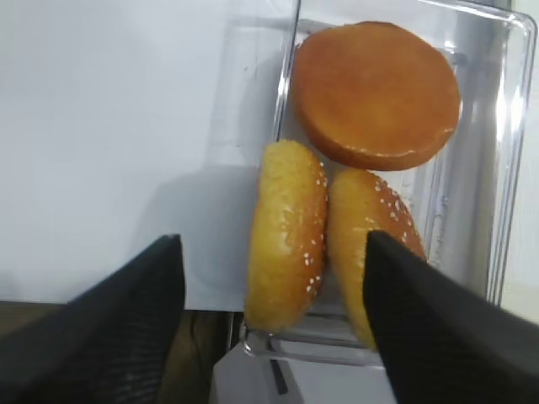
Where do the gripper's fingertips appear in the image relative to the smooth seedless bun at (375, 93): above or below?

below

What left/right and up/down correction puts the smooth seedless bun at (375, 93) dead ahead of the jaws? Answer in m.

right 0.056 meters, then up 0.034 meters

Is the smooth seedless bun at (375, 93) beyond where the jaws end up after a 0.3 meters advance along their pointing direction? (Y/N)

N

